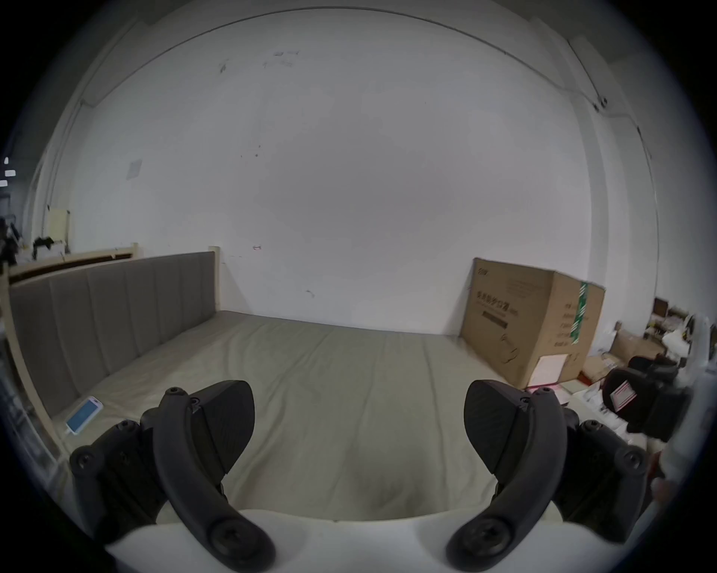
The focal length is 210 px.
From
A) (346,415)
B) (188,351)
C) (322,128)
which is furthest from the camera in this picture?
(322,128)

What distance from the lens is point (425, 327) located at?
1.213m

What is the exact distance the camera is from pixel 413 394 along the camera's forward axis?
0.625 meters

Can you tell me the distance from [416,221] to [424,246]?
5.49 inches

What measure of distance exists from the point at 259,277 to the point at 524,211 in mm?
1739

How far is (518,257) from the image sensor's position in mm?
1144

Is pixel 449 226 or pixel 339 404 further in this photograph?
pixel 449 226

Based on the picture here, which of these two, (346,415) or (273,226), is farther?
(273,226)

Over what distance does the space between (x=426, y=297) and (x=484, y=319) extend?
35.2cm

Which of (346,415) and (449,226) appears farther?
(449,226)

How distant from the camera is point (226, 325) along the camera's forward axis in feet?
3.078

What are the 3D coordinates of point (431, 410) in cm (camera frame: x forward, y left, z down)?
(55.1, -21.9, 37.1)

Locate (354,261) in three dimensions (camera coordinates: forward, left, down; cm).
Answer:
(112.8, 2.1, -14.1)

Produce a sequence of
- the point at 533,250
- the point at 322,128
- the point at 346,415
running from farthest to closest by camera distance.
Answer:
the point at 533,250
the point at 322,128
the point at 346,415

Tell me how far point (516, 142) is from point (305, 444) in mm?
1951

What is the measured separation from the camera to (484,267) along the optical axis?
3.474 feet

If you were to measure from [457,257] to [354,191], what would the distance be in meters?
0.687

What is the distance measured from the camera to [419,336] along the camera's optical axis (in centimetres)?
115.8

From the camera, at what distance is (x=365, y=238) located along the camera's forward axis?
1.108 m

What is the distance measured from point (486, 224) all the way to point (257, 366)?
1.381m

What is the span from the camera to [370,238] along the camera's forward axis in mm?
1108

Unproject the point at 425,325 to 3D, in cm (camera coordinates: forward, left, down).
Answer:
(121.1, -39.3, 22.7)

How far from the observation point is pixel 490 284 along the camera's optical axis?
0.975 metres
